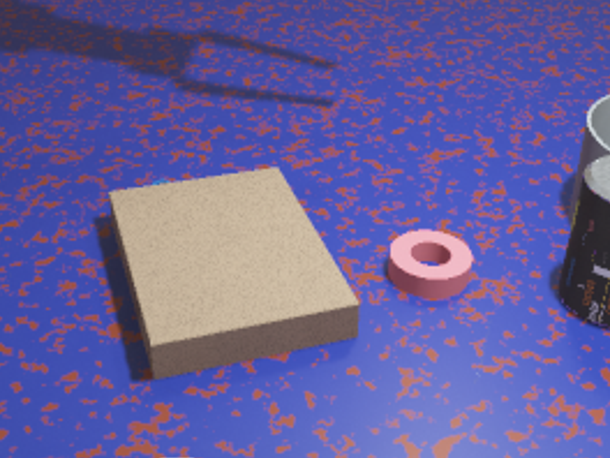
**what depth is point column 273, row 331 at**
0.60 metres

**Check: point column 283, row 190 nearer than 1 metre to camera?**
Yes

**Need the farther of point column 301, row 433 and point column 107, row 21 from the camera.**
Point column 107, row 21

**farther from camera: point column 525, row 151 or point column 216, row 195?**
Point column 525, row 151

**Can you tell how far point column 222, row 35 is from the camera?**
1.09 metres

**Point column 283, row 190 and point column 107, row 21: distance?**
0.51 metres

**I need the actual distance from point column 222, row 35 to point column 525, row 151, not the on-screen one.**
0.42 metres

